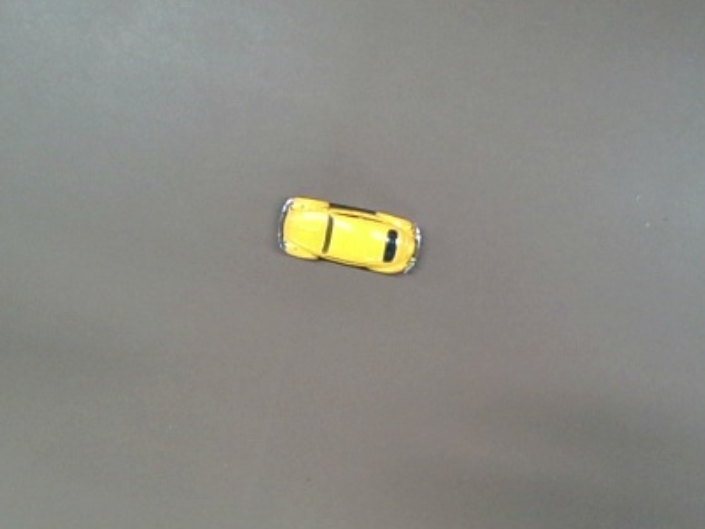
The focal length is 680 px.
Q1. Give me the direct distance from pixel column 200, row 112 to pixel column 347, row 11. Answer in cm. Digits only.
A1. 14.2

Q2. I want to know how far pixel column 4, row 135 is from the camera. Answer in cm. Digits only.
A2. 57.1

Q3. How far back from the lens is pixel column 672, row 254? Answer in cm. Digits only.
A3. 55.0

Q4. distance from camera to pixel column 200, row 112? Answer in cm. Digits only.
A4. 56.0

